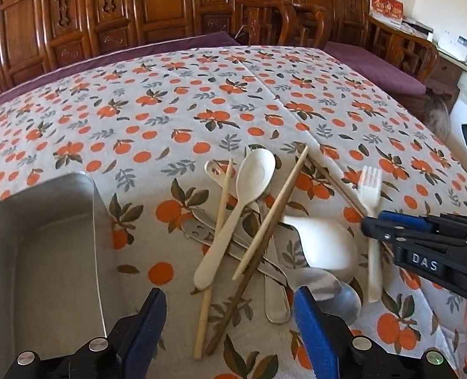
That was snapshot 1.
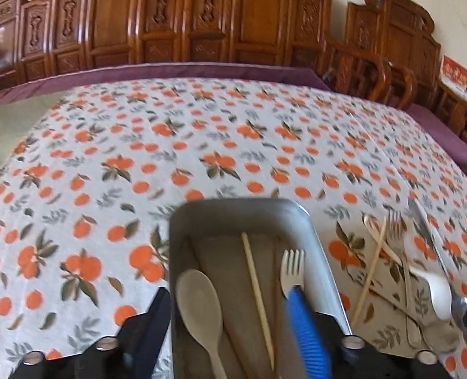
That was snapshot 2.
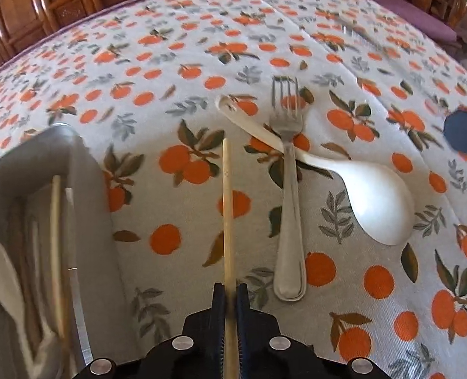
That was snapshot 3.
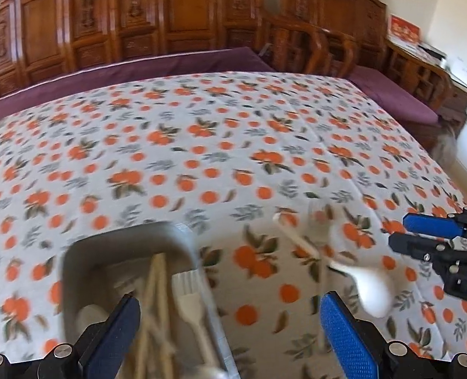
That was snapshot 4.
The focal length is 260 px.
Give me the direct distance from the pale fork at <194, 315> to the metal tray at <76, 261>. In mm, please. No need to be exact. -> 122 millimetres
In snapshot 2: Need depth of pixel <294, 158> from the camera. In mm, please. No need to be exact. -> 391 millimetres
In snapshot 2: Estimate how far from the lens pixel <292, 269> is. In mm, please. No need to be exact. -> 229 millimetres
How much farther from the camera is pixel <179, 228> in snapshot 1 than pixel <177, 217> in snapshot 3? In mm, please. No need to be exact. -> 61 millimetres
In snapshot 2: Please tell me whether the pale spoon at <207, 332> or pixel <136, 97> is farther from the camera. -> Pixel <136, 97>
